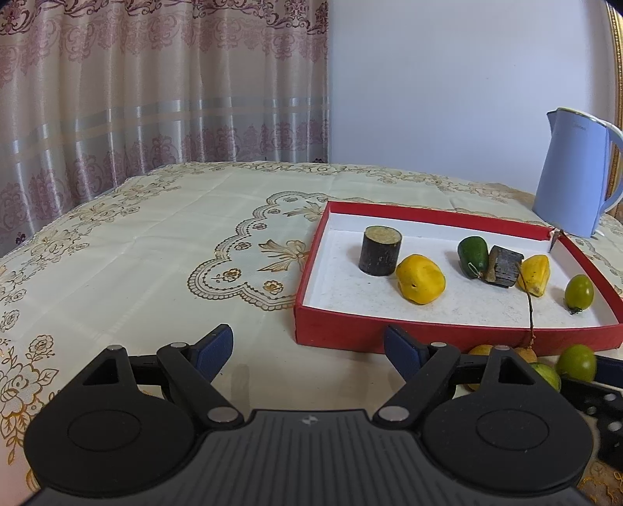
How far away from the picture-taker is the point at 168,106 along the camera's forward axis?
73.7 centimetres

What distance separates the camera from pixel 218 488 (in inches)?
1.52

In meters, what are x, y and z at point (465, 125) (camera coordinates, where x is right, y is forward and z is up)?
(0.658, 1.010, 0.561)

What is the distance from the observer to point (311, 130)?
130.5 cm

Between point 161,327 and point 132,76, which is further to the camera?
point 132,76

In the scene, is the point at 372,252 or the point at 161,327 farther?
the point at 372,252

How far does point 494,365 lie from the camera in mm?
76

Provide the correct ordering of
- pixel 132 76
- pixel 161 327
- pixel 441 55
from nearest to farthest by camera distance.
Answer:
pixel 161 327, pixel 132 76, pixel 441 55

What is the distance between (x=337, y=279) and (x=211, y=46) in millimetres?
978

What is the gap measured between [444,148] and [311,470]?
1312 millimetres

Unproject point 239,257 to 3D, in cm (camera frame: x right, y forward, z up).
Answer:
(-7.1, 29.1, 0.2)

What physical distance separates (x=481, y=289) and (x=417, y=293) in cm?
8.0

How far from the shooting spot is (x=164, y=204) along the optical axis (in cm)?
43.1

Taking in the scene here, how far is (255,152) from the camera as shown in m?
1.033

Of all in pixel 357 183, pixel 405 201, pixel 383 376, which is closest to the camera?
pixel 383 376

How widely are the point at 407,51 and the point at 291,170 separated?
91.7cm

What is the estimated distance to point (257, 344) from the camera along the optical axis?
0.625 feet

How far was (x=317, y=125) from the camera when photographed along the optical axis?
1.299 meters

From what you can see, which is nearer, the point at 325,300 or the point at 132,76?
the point at 325,300

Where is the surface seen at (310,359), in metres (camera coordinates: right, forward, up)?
(0.000, 0.180, -0.064)

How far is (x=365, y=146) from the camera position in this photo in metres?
1.271

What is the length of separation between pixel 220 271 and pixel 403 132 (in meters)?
1.168

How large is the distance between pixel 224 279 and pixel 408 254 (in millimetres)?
184
